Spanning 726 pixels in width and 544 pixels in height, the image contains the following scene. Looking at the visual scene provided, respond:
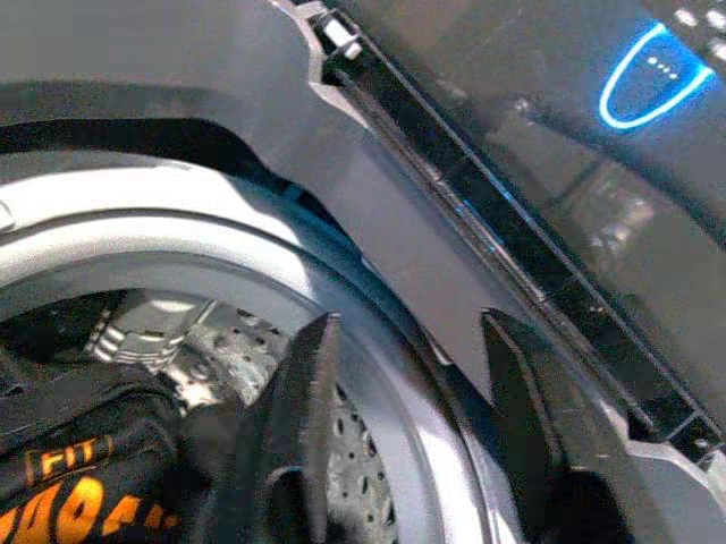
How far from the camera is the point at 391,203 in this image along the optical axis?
292mm

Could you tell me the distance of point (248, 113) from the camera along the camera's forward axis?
0.297 m

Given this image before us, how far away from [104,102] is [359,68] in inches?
5.84

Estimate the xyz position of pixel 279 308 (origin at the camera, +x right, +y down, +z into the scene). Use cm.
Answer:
(-7.1, 3.7, 38.8)

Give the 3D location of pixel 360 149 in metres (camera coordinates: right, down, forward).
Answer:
(-0.002, -0.073, 0.289)

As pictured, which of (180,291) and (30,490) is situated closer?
(30,490)

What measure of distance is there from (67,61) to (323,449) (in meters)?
0.221

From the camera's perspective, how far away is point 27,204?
249mm

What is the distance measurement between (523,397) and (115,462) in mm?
340

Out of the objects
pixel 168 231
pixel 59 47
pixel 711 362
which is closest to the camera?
pixel 59 47

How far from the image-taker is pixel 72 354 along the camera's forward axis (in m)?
0.393

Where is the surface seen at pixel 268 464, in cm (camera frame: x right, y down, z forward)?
(-1.4, 3.0, 6.8)

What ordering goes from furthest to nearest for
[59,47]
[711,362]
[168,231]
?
[168,231] > [711,362] > [59,47]

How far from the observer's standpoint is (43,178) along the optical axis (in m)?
0.256

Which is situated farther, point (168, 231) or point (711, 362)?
point (168, 231)

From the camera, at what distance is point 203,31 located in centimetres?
24.7

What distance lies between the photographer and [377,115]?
0.943ft

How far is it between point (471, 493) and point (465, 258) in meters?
0.181

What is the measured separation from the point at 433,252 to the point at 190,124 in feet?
0.573

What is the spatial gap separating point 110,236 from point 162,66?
0.363 ft

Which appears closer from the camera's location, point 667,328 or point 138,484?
point 667,328

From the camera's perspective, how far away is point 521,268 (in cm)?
27.1

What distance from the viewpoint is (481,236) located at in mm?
273
